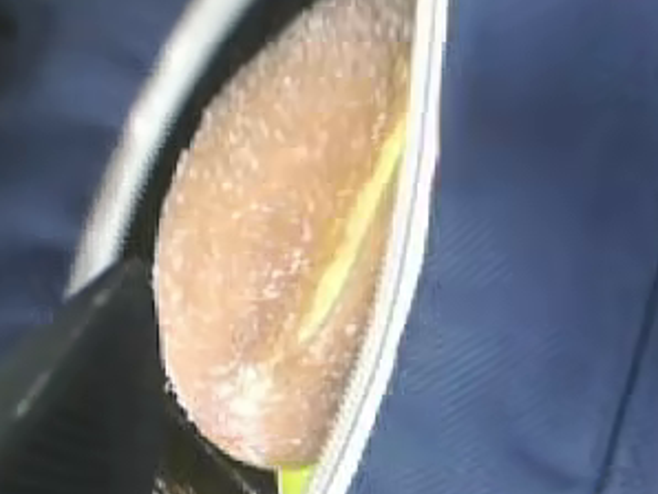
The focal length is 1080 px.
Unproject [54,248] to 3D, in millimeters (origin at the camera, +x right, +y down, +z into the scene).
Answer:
(-50, 0, 208)

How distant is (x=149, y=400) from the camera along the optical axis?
0.12m

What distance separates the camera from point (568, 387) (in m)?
0.14

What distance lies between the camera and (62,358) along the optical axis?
99 mm

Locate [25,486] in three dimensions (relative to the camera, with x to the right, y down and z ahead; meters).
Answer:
(-0.023, 0.018, 0.091)

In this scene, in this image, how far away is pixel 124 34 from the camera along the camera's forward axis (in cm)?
19.1

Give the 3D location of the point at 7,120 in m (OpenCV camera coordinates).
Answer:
(-0.056, -0.023, 0.197)

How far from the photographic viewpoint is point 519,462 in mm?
146

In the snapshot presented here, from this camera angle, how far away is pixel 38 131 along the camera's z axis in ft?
0.65

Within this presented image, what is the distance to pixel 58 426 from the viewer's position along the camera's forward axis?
0.10 metres

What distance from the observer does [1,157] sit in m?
0.20

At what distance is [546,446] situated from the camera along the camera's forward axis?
145 mm
